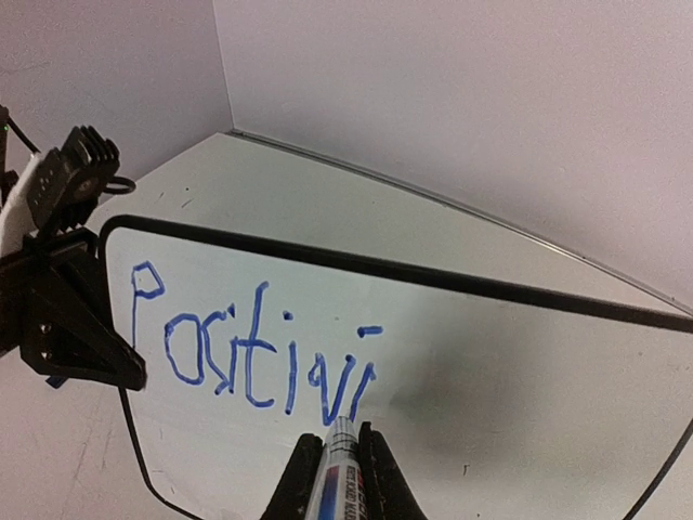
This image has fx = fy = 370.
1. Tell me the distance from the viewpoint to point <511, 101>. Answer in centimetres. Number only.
38
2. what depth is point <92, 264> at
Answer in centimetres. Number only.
19
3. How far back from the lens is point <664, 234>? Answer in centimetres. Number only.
34
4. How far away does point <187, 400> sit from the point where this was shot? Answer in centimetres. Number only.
17
